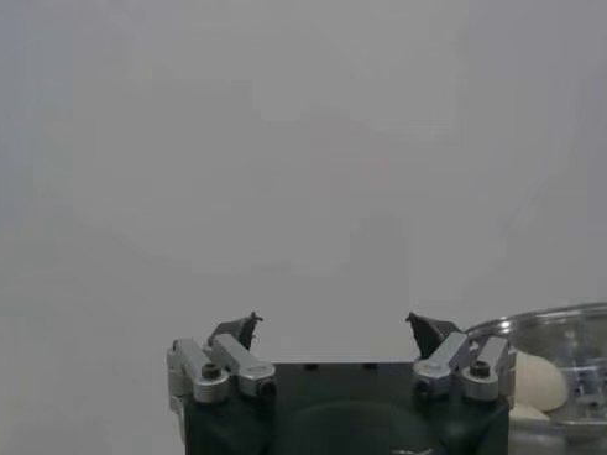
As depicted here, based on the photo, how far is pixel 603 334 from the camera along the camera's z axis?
452 mm

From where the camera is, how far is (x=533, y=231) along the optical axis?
2.008 ft

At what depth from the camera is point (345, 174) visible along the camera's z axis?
60.8 centimetres

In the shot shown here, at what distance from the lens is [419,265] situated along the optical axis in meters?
0.614

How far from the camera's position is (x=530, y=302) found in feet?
2.023

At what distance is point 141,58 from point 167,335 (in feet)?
1.337

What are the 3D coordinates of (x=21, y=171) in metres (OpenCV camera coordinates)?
(-0.412, -0.082, 0.600)

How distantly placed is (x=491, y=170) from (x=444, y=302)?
0.212 m

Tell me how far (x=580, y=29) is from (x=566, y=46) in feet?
0.119

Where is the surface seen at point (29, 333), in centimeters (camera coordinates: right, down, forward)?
(-40.7, 15.7, 60.5)

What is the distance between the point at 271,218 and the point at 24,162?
36.9cm

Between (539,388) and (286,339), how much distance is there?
0.343 metres

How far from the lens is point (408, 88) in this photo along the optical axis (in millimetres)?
605

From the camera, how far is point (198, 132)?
0.598m

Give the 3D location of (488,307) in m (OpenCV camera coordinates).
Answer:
(0.286, 0.123, 0.619)

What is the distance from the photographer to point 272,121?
1.976 ft

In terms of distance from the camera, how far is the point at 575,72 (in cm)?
60.3

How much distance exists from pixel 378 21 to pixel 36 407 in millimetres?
763
